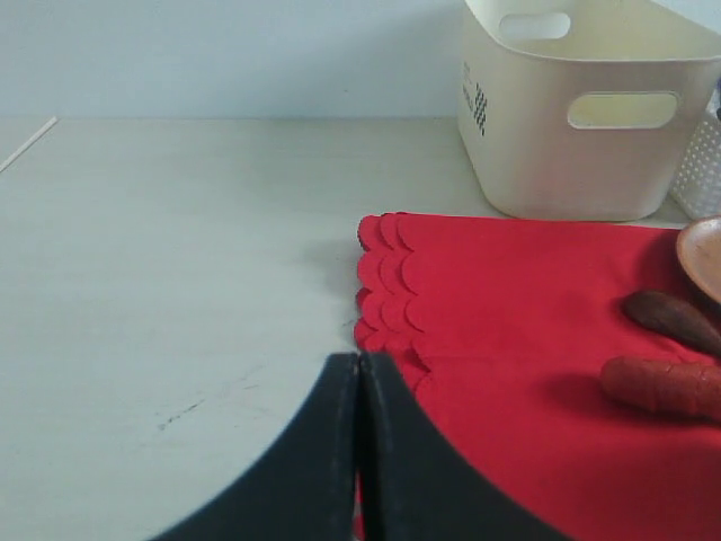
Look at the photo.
Which has the lower depth value, point <283, 470> or point <88, 289>? Point <283, 470>
Point <668, 476> is how far from point <566, 232>? (in centimetres) About 20.8 cm
Estimate depth: point <375, 424>. (in centimetres) About 8.7 cm
How far off is point <566, 232> from whoever took this picture? (in centimetres) About 44.7 cm
At what distance from the camera does point <288, 442> appear? (in centimetres) About 8.0 cm
